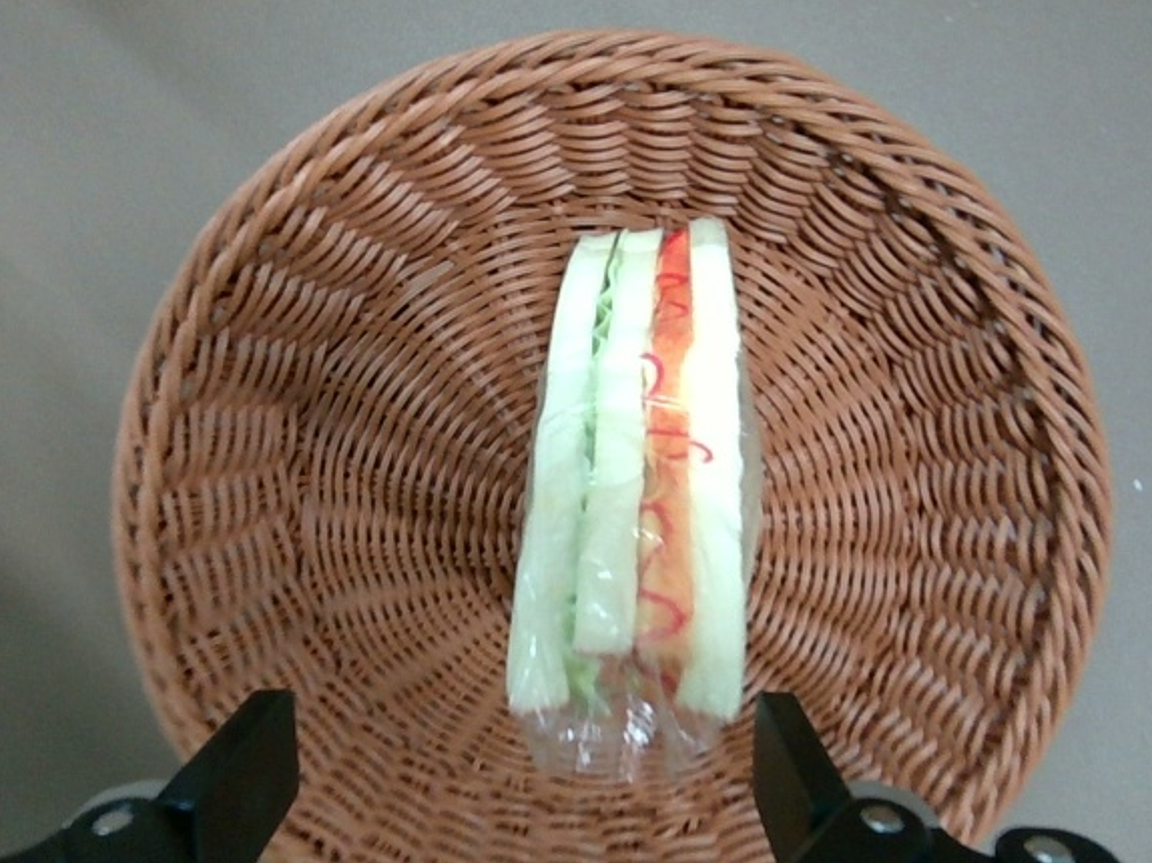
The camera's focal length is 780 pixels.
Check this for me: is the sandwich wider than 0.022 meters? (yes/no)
Yes
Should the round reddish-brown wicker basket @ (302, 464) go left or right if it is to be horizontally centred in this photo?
right
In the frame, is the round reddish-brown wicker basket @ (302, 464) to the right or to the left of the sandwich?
left
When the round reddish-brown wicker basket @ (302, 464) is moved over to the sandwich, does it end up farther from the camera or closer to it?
closer
